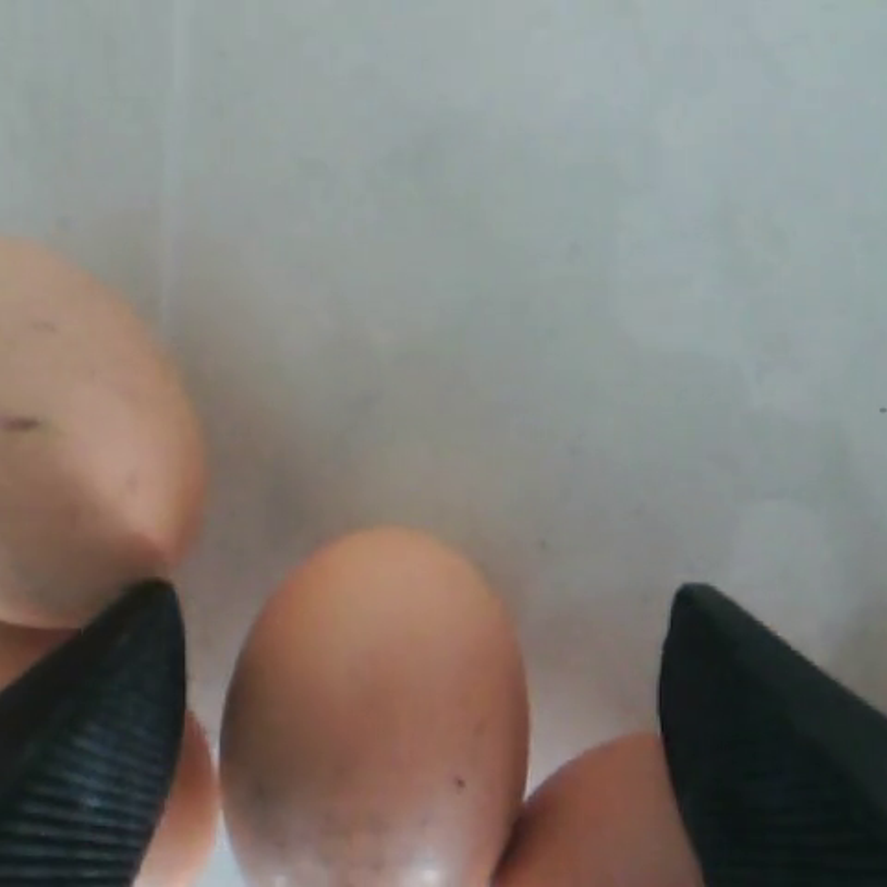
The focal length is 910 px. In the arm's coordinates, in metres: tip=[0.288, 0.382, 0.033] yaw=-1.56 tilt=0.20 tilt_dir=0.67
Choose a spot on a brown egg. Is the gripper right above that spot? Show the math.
Brown egg: pixel (376, 729)
Where the gripper would land: (429, 646)
Offset right in the image ~ -0.005 m
Offset up in the image ~ -0.003 m
Image right, in the arm's axes = (cos(yaw), sin(yaw)) = (cos(-1.56), sin(-1.56)) = (0.011, -1.000)
Image up, in the arm's axes = (-sin(yaw), cos(yaw)) = (1.000, 0.011)
Move = offset right * image right + offset up * image up = -0.005 * (0.011, -1.000) + (-0.003) * (1.000, 0.011) = (-0.003, 0.005) m
Target = tip + move = (0.288, 0.382) + (-0.003, 0.005) = (0.285, 0.387) m
Distance to move = sqrt((-0.003)**2 + 0.005**2) = 0.006 m
Lined up (within 0.02 m)? 0.006 < 0.02, so yes
